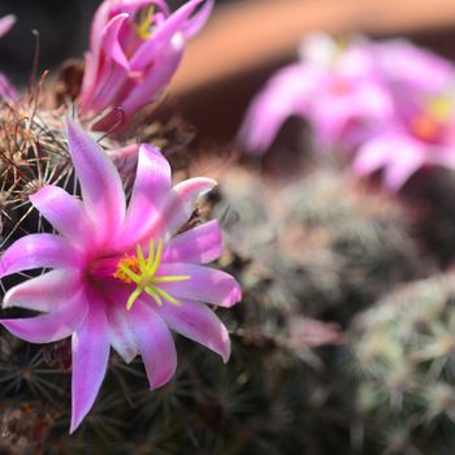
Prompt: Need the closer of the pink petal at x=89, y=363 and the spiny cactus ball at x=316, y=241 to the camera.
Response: The pink petal is closer.

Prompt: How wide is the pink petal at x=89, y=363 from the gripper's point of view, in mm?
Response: I'd put it at 3 mm.

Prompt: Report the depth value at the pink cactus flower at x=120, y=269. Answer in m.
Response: Approximately 0.142 m.

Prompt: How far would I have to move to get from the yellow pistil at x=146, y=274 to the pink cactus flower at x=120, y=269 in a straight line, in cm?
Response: About 0.3 cm apart.

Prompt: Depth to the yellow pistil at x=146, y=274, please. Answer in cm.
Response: Close to 14.1 cm.

